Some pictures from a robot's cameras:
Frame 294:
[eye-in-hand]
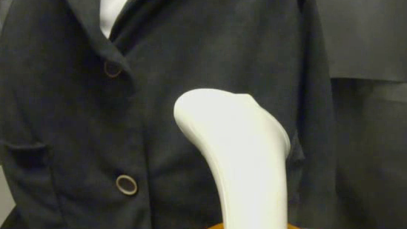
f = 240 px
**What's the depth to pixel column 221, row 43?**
217 mm

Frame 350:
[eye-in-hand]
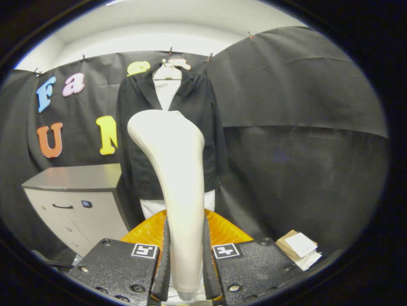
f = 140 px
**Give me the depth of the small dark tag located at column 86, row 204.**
365 mm

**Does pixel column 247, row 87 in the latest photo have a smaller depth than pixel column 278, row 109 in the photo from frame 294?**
No

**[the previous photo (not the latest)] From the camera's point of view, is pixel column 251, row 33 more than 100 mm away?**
Yes

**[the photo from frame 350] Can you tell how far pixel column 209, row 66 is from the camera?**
997 mm

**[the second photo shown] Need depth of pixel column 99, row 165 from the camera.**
746 mm

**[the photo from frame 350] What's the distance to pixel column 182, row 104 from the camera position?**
476 mm

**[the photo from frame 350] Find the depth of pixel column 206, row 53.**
997 mm

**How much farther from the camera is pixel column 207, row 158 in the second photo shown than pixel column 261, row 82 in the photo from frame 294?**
312 mm

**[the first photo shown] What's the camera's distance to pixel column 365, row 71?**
397 mm

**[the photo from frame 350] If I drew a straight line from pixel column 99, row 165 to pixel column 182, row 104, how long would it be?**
757 mm

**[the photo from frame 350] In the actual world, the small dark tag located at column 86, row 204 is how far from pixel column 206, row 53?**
1601 mm

